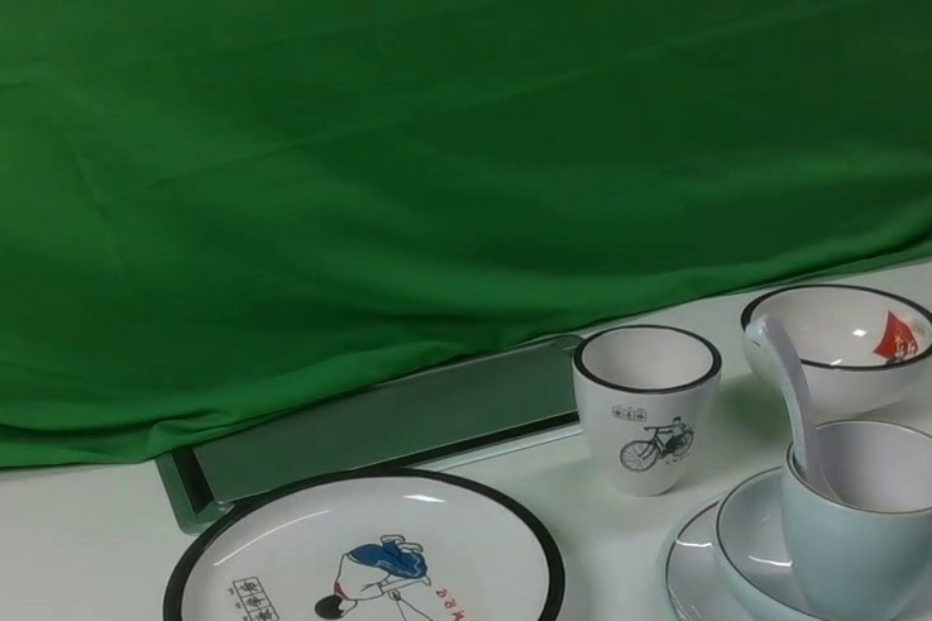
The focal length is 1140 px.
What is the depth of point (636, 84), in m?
0.738
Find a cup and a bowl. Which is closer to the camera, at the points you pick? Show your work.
Cup: pixel (644, 364), depth ≈ 62.3 cm
Bowl: pixel (869, 337), depth ≈ 69.7 cm
Comparison: 62.3 < 69.7
Closer to the camera: cup
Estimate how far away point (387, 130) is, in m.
0.686
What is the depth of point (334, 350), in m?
0.737
